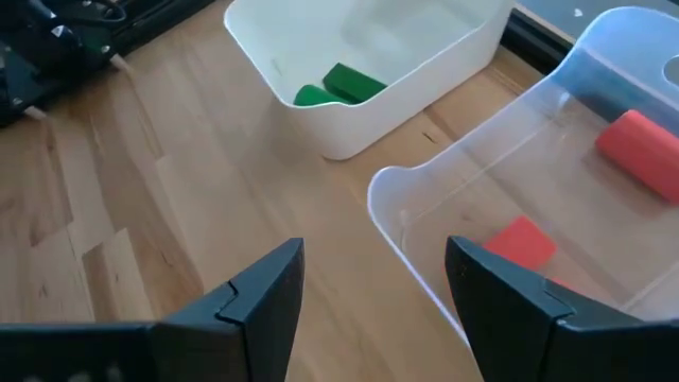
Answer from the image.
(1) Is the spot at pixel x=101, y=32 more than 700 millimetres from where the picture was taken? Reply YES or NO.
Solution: NO
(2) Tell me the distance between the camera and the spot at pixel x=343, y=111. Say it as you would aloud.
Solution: two hundred twenty-five millimetres
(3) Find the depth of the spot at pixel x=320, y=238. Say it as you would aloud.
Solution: two hundred sixty-one millimetres
